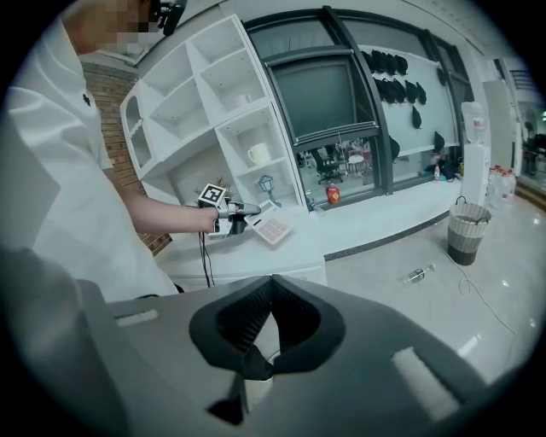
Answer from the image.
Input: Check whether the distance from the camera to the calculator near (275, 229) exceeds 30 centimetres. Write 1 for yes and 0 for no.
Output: 1
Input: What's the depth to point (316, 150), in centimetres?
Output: About 121.5 centimetres.
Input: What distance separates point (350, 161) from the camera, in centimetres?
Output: About 123.2 centimetres.
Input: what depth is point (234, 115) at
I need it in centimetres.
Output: About 48.7 centimetres.
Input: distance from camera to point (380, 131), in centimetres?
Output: About 88.7 centimetres.
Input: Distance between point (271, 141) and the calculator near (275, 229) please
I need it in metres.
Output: About 0.673 metres.
